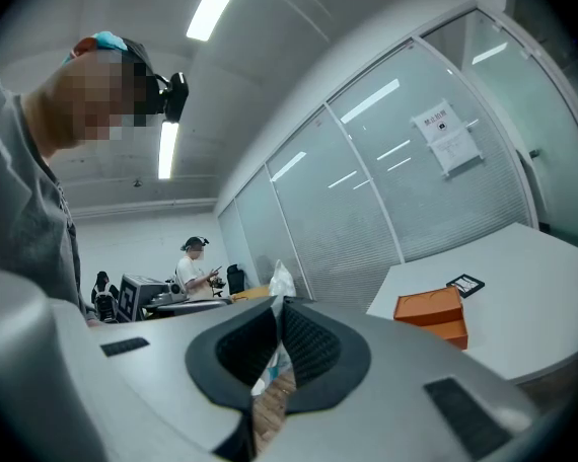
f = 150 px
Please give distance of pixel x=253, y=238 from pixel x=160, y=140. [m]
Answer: about 1.973 m
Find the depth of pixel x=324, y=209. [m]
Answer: about 1.524 m
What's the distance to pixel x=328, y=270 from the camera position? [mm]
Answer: about 1619 mm
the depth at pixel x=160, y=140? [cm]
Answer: about 134.6 cm
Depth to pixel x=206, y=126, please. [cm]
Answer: about 223.0 cm
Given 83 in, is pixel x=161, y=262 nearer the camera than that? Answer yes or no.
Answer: no
